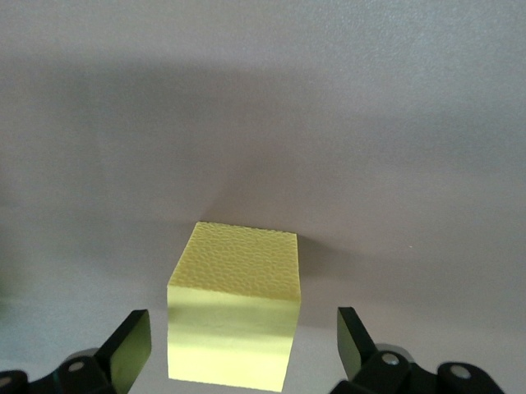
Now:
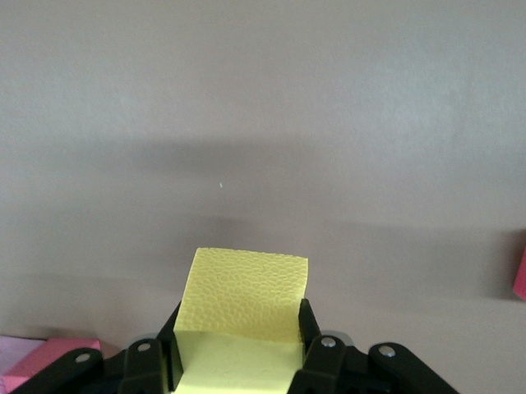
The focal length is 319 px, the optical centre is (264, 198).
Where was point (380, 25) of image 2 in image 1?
out of view
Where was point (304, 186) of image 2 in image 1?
out of view
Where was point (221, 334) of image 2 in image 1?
moved
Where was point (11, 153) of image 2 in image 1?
out of view
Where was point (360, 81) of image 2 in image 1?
out of view
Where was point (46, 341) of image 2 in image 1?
out of view
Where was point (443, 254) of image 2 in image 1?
out of view
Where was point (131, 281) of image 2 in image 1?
out of view
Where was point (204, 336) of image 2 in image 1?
moved
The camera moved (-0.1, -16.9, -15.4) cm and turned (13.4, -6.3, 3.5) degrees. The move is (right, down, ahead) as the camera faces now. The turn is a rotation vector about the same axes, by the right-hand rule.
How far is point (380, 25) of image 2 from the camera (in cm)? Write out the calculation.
Match in image 1: out of view, so can't triangulate
Estimated depth: about 25.1 cm
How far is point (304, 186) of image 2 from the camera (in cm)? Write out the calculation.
Match in image 1: out of view, so can't triangulate
Estimated depth: about 28.4 cm
